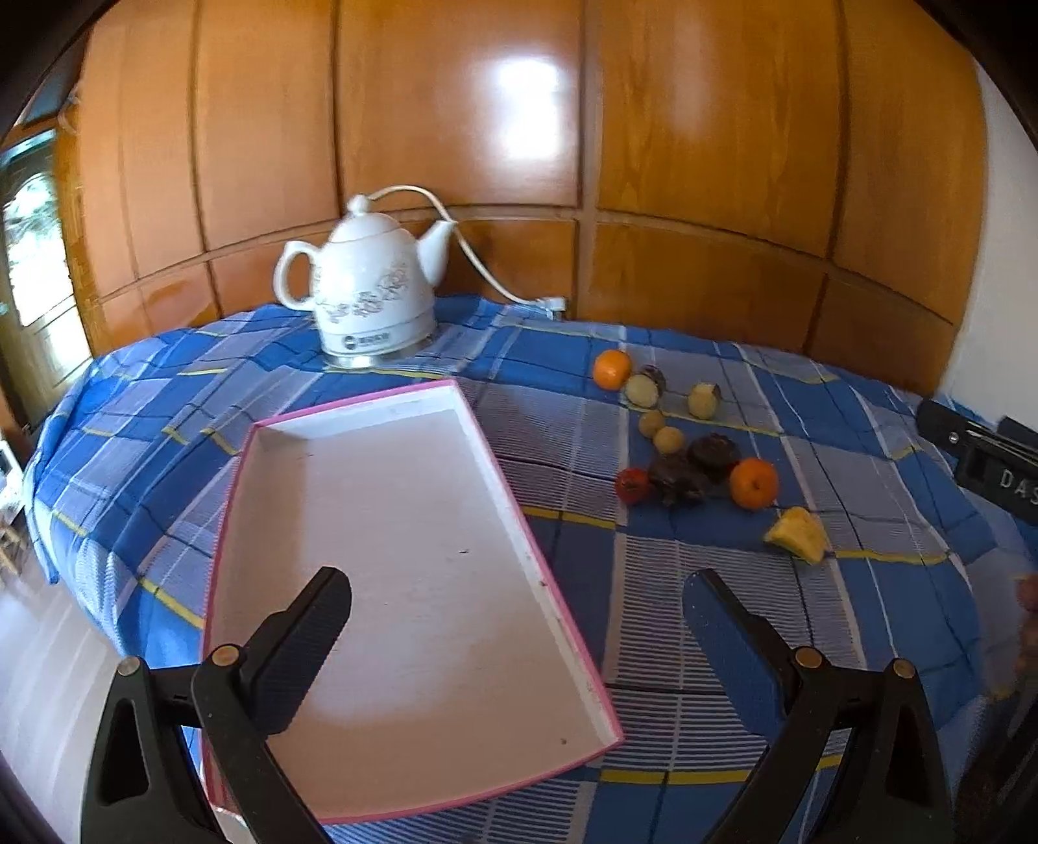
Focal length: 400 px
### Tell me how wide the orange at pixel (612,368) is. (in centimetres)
About 4.0 cm across.

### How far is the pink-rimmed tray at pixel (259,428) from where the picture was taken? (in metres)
Depth: 0.295 m.

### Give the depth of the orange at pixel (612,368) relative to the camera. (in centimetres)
Close to 37.6 cm.

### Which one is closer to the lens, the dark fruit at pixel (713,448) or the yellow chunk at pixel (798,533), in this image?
The yellow chunk is closest.

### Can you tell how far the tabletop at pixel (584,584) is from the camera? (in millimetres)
About 219 mm from the camera.

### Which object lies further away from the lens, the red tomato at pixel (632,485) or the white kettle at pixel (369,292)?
The white kettle, it's more distant.

